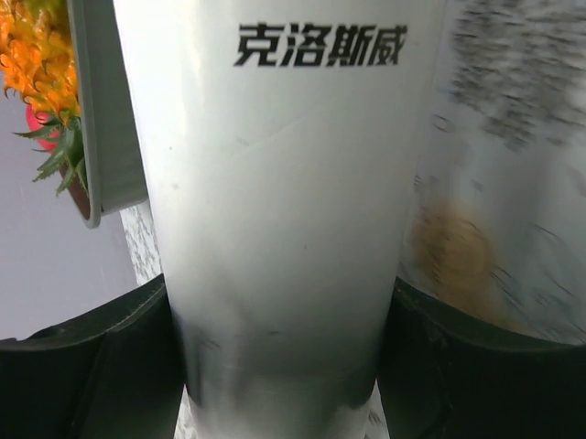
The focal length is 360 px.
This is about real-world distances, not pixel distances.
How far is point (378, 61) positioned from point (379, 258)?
0.130 feet

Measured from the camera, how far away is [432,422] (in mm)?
77

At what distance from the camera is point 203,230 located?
0.218 ft

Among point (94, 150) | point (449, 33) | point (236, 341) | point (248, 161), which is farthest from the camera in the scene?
point (94, 150)

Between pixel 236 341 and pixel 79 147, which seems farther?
pixel 79 147

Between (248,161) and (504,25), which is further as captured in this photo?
(504,25)

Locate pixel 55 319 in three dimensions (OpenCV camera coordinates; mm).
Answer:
(-311, 131, 479)

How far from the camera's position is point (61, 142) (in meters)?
0.304

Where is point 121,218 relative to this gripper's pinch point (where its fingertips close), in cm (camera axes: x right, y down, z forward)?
(-23.9, -2.5, 37.3)

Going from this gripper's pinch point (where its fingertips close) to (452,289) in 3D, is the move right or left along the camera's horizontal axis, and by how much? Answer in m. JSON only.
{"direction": "right", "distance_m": 0.060}

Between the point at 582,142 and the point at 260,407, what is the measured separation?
0.105 meters

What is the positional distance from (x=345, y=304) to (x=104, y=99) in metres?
0.235

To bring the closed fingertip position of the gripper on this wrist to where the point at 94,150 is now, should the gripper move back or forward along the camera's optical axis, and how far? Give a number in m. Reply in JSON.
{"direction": "forward", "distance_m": 0.104}

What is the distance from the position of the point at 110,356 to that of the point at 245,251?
34mm

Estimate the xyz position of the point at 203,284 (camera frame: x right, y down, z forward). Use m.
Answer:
(-0.017, 0.013, 0.075)

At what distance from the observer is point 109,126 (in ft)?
0.839

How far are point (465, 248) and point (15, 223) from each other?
20.52 inches

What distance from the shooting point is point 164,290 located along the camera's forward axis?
0.343ft

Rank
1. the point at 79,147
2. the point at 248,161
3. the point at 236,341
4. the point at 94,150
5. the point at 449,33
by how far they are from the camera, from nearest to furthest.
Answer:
the point at 248,161 → the point at 236,341 → the point at 449,33 → the point at 94,150 → the point at 79,147

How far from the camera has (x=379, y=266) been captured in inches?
3.07

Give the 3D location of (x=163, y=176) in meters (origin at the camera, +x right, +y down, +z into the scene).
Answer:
(-0.023, -0.009, 0.067)

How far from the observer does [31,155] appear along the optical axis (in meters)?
0.456

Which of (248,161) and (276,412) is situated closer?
(248,161)

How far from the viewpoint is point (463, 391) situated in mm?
64

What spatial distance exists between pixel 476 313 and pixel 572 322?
0.027 m

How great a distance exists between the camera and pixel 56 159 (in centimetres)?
31.1

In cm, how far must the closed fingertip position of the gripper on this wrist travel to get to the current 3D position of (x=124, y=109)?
18.7
